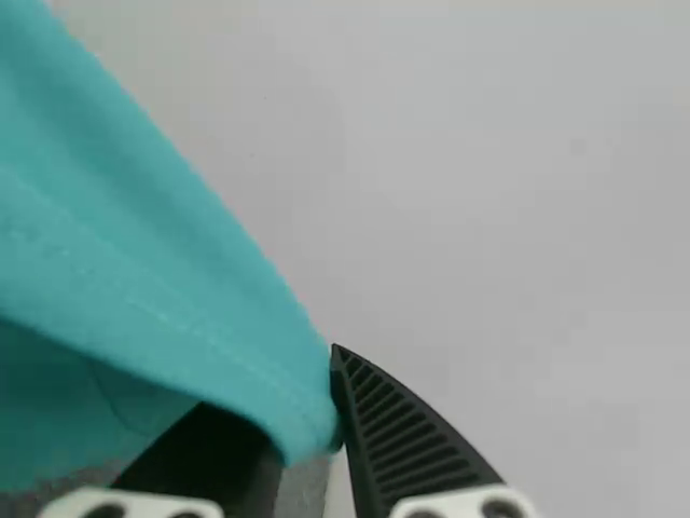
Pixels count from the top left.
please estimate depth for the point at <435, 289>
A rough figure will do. Roughly 49 centimeters.
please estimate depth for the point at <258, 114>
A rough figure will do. Roughly 50 centimeters.
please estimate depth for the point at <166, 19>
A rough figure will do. Roughly 52 centimeters.
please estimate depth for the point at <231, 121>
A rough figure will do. Roughly 51 centimeters.
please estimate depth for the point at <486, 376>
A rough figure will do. Roughly 48 centimeters.
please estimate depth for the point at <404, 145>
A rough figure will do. Roughly 48 centimeters.
